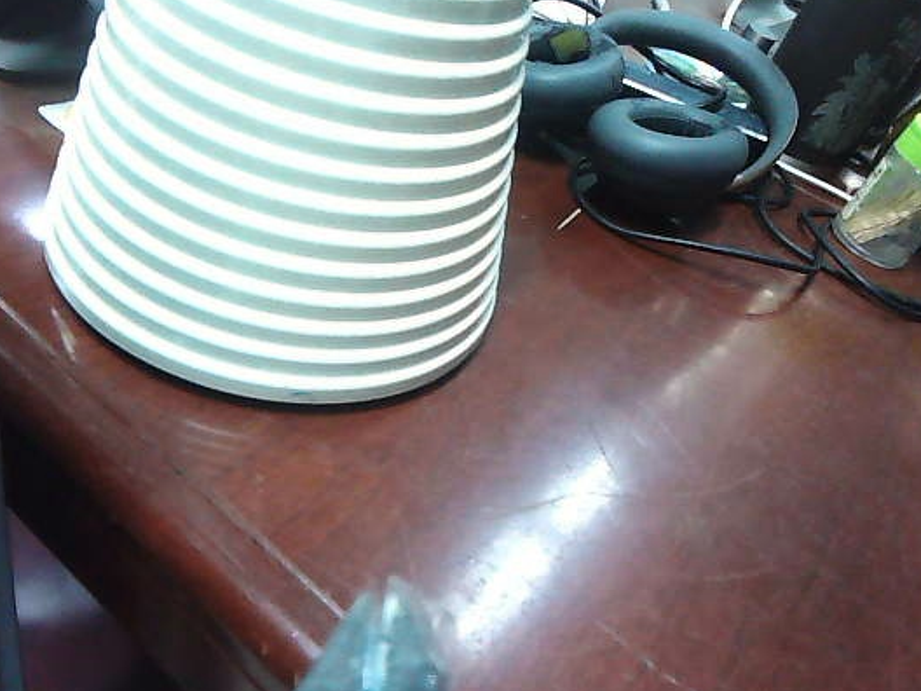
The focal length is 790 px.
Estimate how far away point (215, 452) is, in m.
0.235
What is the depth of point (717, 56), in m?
0.547
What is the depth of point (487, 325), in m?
0.318
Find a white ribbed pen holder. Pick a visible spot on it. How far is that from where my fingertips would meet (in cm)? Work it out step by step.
Where the fingertips would meet: pixel (375, 630), depth ~ 9.5 cm
White ribbed pen holder: pixel (285, 171), depth ~ 21.7 cm
Forward = object depth - fingertip depth = 21.7 - 9.5 = 12.2 cm
Right of the fingertips ~ -3.7 cm
Down from the fingertips ~ -7.6 cm
Distance = sqrt(forward**2 + right**2 + down**2) = sqrt(12.2**2 + (-3.7)**2 + (-7.6)**2) = 14.8 cm
